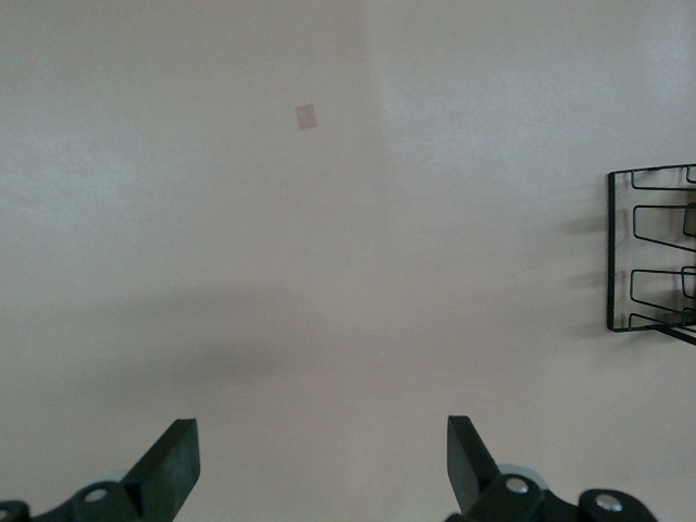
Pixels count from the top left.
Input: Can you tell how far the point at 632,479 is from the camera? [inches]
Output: 25.1 inches
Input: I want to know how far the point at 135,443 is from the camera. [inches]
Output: 24.2 inches
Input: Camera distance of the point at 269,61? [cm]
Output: 54.2 centimetres
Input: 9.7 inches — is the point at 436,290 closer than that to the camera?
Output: no
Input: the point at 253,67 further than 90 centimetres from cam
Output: no
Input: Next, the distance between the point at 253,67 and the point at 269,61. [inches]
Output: 0.8 inches
